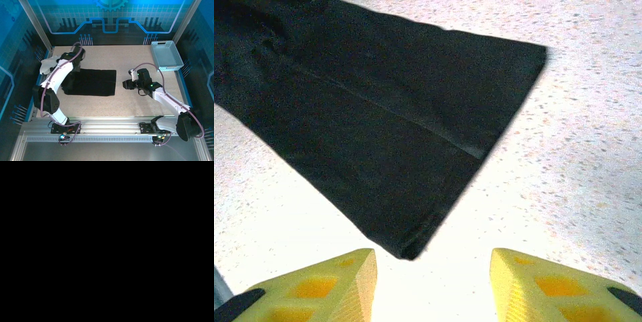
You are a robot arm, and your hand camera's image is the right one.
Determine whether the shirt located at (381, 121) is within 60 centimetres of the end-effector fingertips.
Yes.
